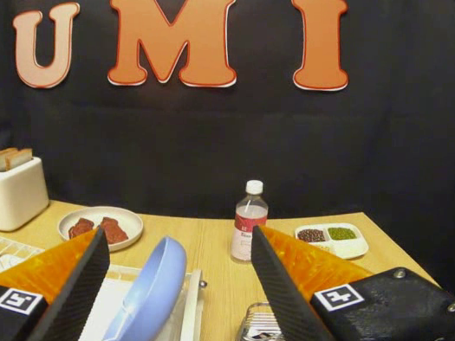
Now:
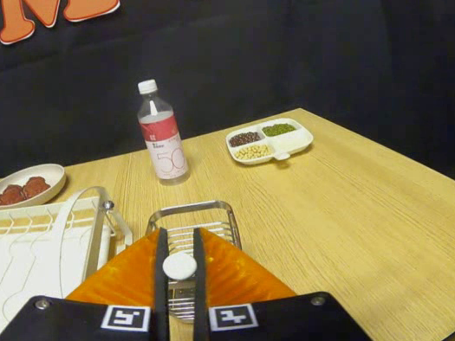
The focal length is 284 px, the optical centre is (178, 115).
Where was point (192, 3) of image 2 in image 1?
[302, 96]
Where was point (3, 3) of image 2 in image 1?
[120, 41]
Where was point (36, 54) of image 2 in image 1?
[140, 103]
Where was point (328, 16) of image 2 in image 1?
[414, 129]
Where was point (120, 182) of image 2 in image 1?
[193, 246]
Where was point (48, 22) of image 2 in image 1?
[162, 78]
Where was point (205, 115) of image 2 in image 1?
[282, 204]
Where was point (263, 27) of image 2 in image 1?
[357, 130]
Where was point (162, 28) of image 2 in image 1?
[269, 112]
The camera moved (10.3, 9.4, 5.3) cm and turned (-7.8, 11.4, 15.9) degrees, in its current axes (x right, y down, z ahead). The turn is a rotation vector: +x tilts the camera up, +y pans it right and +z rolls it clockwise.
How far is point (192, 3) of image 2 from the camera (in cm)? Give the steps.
Match in image 1: (302, 96)
Lens distortion: too large to triangulate
Depth by eye ~ 62.5 cm
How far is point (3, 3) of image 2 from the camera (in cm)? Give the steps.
Match in image 1: (120, 41)
Lens distortion: too large to triangulate
Depth by eye ~ 59.8 cm
